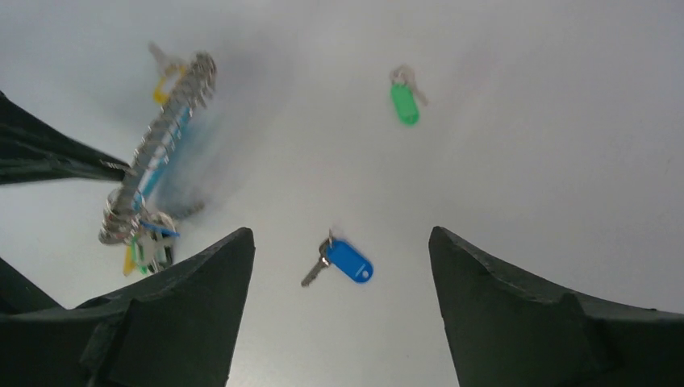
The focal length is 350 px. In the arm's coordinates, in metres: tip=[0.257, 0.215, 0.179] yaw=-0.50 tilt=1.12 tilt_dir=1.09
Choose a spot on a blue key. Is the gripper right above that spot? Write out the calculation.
Blue key: pixel (343, 255)
Going straight down, the gripper lands at: (346, 255)
Error right in the picture ≈ -0.002 m
Error up in the picture ≈ 0.000 m
Picture right, in the arm's axes = (cos(yaw), sin(yaw)) = (cos(-0.50), sin(-0.50)) = (0.878, -0.479)
Picture up, in the arm's axes = (-sin(yaw), cos(yaw)) = (0.479, 0.878)
Move = error right × picture right + error up × picture up = -0.002 × (0.878, -0.479) + 0.000 × (0.479, 0.878) = (-0.002, 0.001) m
New position = tip + move = (0.257, 0.215) + (-0.002, 0.001) = (0.255, 0.216) m
Length of the move = √((-0.002)² + 0.001²) = 0.002 m
Lined up (within 0.02 m)? 0.002 < 0.02, so yes
